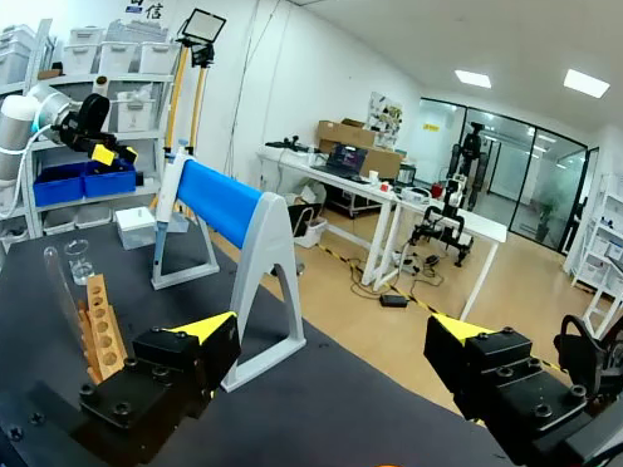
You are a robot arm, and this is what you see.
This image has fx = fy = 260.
The distance from the camera to pixel column 454, row 316 is one hundred seventy-four centimetres.
Of pixel column 113, row 246 and pixel column 363, row 327, the camera is closer to pixel column 113, row 246.
The direct distance between pixel column 113, row 246 and pixel column 495, row 217 works out to five hundred eighty-three centimetres.
The distance from the camera to pixel column 484, row 91 is three hundred sixty-six centimetres.
The vector from pixel column 523, row 242 to pixel column 461, row 155 has a length of two hundred sixty-five centimetres.
The range from the camera to pixel column 523, row 242 is three hundred seventy-two centimetres.
Pixel column 461, row 155 lies at roughly two hundred sixty-one centimetres from the camera.
